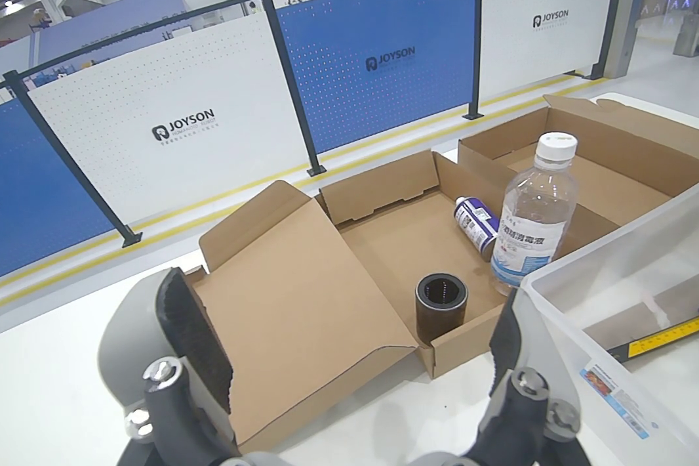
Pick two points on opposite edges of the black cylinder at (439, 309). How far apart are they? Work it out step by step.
Physical span ≈ 4.8 cm
Opposite edges: (415, 309), (465, 309)
Apparent span = 465 − 415 = 50 px
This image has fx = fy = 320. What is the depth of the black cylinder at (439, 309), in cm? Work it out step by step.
Distance = focal length × physical span ÷ apparent span = 320 × 4.8 ÷ 50 = 30.7 cm
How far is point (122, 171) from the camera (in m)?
2.049
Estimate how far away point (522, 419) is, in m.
0.074
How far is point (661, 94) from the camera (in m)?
2.347
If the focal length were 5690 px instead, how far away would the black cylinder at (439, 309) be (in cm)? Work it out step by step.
Distance = focal length × physical span ÷ apparent span = 5690 × 4.8 ÷ 50 = 546.2 cm
